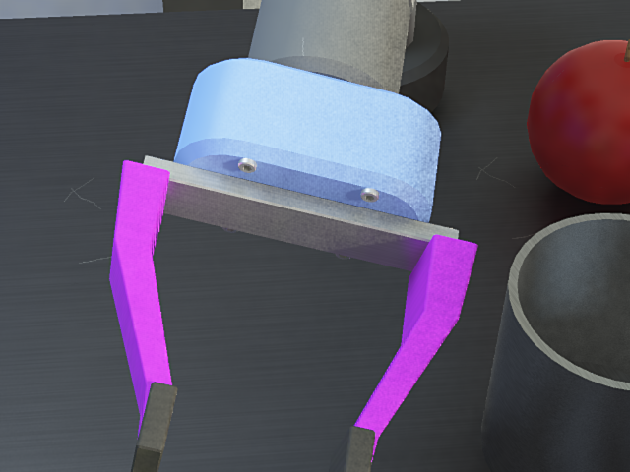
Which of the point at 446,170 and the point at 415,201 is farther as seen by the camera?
the point at 446,170

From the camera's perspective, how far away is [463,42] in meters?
0.639

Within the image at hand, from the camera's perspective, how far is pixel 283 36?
13.56 inches

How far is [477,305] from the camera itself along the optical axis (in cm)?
50.6

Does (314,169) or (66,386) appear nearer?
(314,169)

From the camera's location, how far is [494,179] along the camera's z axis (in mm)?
562

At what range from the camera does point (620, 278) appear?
0.444m

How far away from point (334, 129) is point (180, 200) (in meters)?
0.047

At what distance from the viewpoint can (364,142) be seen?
0.327 metres

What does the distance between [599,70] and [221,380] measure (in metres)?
0.206

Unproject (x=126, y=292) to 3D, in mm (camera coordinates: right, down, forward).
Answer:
(-47, 14, 303)

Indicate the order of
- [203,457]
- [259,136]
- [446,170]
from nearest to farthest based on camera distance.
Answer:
[259,136] < [203,457] < [446,170]

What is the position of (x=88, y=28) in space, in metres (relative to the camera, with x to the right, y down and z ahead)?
(-0.121, -0.111, 0.644)

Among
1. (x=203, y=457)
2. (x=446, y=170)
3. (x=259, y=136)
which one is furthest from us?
(x=446, y=170)

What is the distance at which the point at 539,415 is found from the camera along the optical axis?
1.309 ft

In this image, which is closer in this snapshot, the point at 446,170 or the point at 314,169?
the point at 314,169

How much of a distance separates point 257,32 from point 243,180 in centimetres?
5.4

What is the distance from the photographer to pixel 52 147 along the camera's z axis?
1.883ft

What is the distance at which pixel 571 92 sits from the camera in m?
0.513

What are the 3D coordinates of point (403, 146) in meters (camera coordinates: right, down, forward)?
(0.024, -0.025, 0.329)

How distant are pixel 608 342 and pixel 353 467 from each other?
0.678 ft

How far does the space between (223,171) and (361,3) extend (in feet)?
0.220

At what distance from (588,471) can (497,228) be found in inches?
6.26
